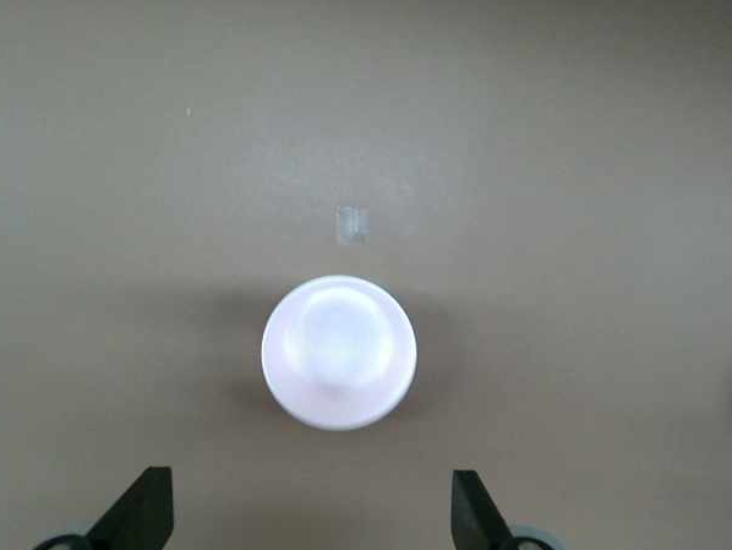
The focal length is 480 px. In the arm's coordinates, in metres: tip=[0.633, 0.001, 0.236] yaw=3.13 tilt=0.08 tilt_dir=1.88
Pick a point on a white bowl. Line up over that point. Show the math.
White bowl: pixel (338, 343)
Where the gripper would land: (325, 327)
Gap right in the image: about 0.011 m
Gap up in the image: about -0.014 m
Image right, in the arm's axes = (cos(yaw), sin(yaw)) = (cos(3.13), sin(3.13)) = (-1.000, 0.012)
Image up, in the arm's axes = (-sin(yaw), cos(yaw)) = (-0.012, -1.000)
Move = gap right * image right + gap up * image up = 0.011 * (-1.000, 0.012) + (-0.014) * (-0.012, -1.000) = (-0.011, 0.014) m
Target = tip + move = (0.633, 0.001) + (-0.011, 0.014) = (0.622, 0.015) m
Length of the move = sqrt((-0.011)^2 + 0.014^2) = 0.018 m
Lined up before moving (within 0.02 m)? 0.018 < 0.02, so yes
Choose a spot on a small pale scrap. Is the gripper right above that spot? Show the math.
Small pale scrap: pixel (353, 219)
Where the gripper would land: (325, 327)
Gap right in the image: about 0.026 m
Gap up in the image: about 0.089 m
Image right, in the arm's axes = (cos(yaw), sin(yaw)) = (cos(3.13), sin(3.13)) = (-1.000, 0.012)
Image up, in the arm's axes = (-sin(yaw), cos(yaw)) = (-0.012, -1.000)
Move = gap right * image right + gap up * image up = 0.026 * (-1.000, 0.012) + 0.089 * (-0.012, -1.000) = (-0.027, -0.089) m
Target = tip + move = (0.633, 0.001) + (-0.027, -0.089) = (0.606, -0.088) m
Length of the move = sqrt((-0.027)^2 + (-0.089)^2) = 0.093 m
Lined up (within 0.02 m)? 0.093 >= 0.02, so no
